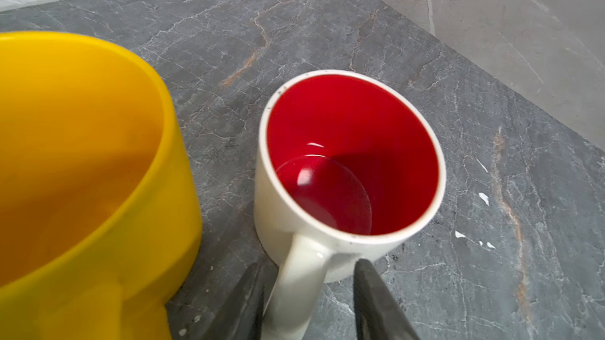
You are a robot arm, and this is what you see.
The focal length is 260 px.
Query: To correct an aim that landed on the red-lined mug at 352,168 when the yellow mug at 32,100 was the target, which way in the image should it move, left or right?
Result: Left
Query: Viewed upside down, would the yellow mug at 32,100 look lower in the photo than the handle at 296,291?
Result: Yes
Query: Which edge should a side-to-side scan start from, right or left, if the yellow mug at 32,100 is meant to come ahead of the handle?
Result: Left
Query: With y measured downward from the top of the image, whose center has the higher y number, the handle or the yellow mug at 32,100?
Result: The handle
